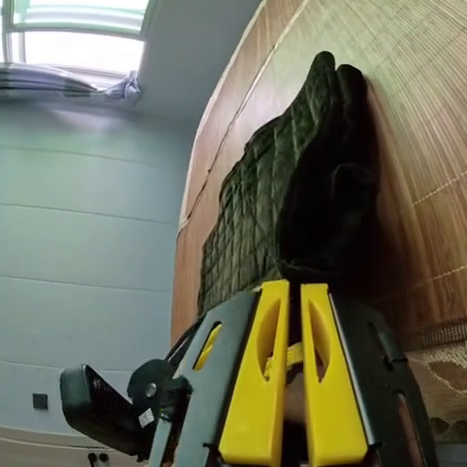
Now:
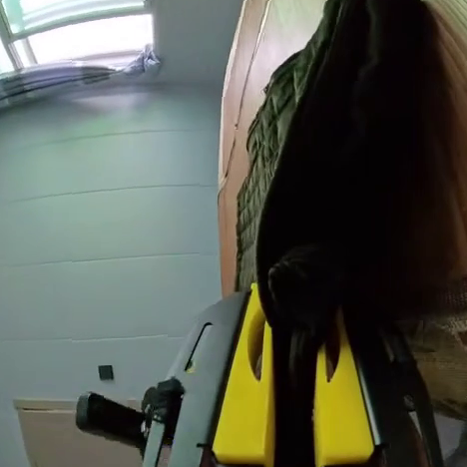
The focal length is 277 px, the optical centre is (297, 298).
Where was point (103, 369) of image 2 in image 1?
[37, 398]
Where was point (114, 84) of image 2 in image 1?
[92, 103]
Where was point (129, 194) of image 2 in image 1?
[85, 218]
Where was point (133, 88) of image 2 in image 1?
[109, 111]
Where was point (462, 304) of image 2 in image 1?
[432, 343]
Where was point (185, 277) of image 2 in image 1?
[129, 313]
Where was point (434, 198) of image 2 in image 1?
[413, 268]
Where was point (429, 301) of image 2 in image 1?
[406, 342]
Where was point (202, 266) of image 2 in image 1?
[148, 304]
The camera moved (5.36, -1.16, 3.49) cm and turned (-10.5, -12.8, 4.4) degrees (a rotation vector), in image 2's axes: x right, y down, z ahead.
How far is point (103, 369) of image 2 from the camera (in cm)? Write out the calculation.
Same point in image 1: (37, 398)
Lens distortion: too large to triangulate
Estimated depth ≈ 156.9 cm
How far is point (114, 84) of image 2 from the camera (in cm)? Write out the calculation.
Same point in image 1: (92, 103)
Lens distortion: too large to triangulate
Estimated depth ≈ 171.5 cm
